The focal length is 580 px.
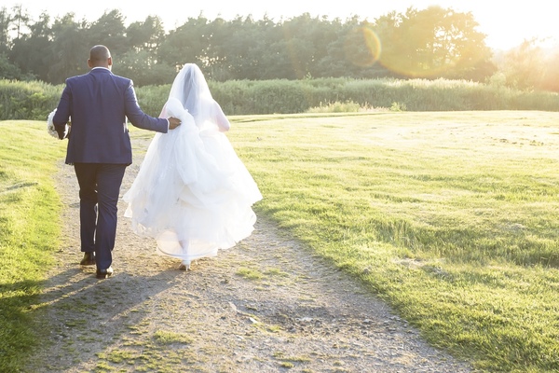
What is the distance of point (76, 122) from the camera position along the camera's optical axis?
227 inches

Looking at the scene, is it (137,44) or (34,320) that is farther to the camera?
(137,44)

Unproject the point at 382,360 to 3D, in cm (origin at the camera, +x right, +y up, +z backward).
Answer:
(77, -130, -438)

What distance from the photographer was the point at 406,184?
11.7m

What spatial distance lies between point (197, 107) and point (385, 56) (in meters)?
61.7

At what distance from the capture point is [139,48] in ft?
243

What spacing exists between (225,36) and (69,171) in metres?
65.5

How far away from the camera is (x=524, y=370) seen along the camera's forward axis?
4.14 metres

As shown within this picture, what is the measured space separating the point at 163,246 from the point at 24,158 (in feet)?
30.6

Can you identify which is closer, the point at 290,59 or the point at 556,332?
the point at 556,332

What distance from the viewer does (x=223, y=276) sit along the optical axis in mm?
6355

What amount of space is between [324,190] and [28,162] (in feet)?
23.7

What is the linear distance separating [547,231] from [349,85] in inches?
1321

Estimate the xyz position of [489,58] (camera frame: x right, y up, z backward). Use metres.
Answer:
(24.13, 14.71, -67.06)

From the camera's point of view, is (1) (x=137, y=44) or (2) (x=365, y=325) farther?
(1) (x=137, y=44)

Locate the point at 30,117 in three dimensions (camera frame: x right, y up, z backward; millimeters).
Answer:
(-13832, 3800, -32406)

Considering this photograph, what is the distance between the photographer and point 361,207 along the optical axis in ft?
31.4

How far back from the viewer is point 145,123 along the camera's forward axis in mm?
5902

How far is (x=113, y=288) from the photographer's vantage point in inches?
228

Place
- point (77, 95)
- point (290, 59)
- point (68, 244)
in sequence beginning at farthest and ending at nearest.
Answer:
point (290, 59) > point (68, 244) > point (77, 95)

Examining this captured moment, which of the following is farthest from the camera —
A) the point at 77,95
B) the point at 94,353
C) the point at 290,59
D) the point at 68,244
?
the point at 290,59

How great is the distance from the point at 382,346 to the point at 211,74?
70040 mm

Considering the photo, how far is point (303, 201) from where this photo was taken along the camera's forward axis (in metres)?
10.0
